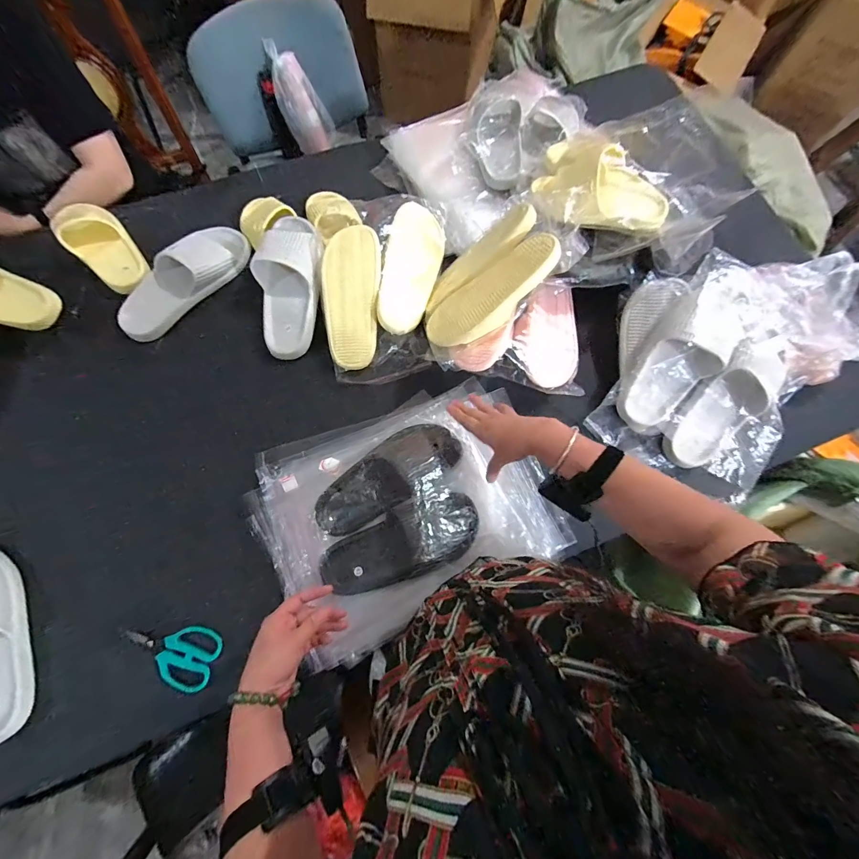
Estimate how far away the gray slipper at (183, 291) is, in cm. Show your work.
Edges: (119, 327), (239, 231)
True size across the line of sight ≈ 29.2 cm
Size in pixels = √((239 - 119)² + (327 - 231)²) = 154 px
Focal length ≈ 360 px
Depth = focal length · true size / size in pixels = 360 · 29.2 / 154 = 68.3 cm
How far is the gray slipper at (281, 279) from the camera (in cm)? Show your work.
Edges: (290, 215), (283, 361)
True size across the line of sight ≈ 28.0 cm
Size in pixels = √((290 - 283)² + (361 - 215)²) = 146 px
Depth = focal length · true size / size in pixels = 360 · 28.0 / 146 = 69.0 cm
